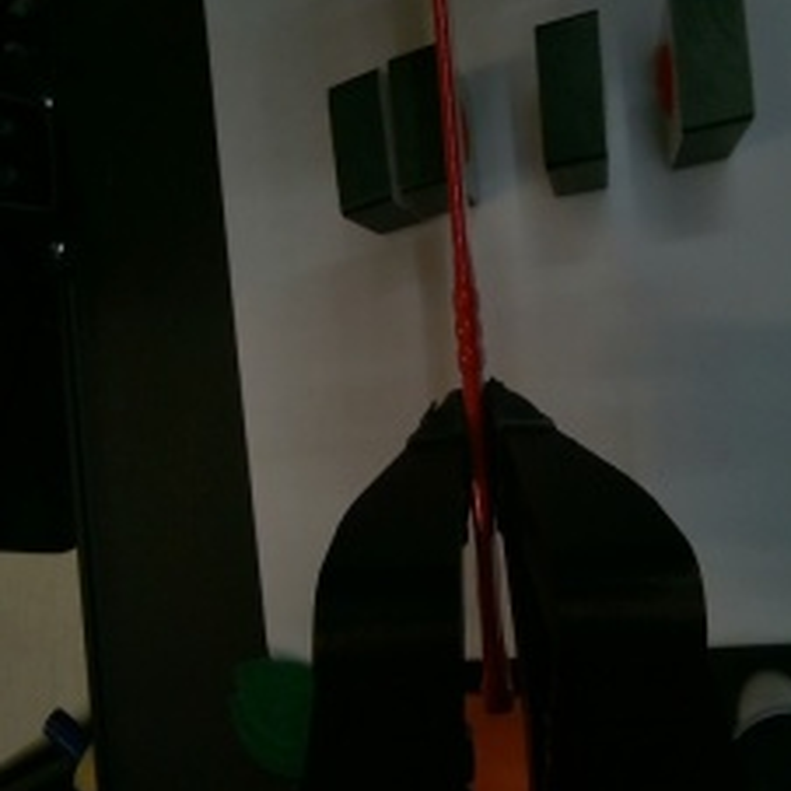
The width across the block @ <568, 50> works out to 0.020 m.
